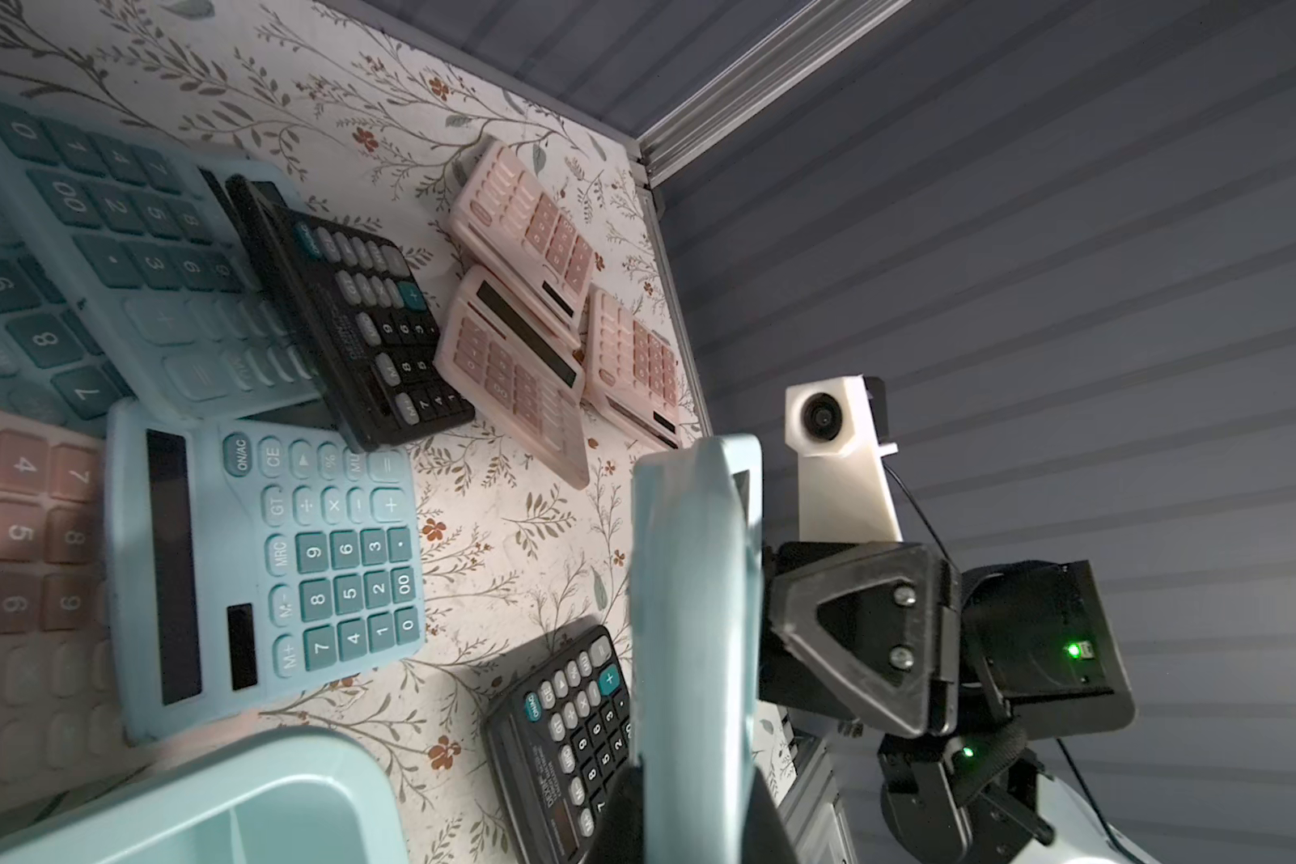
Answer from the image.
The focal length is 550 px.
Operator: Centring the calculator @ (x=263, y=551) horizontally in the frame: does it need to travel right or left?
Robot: right
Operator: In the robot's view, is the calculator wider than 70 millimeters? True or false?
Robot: true
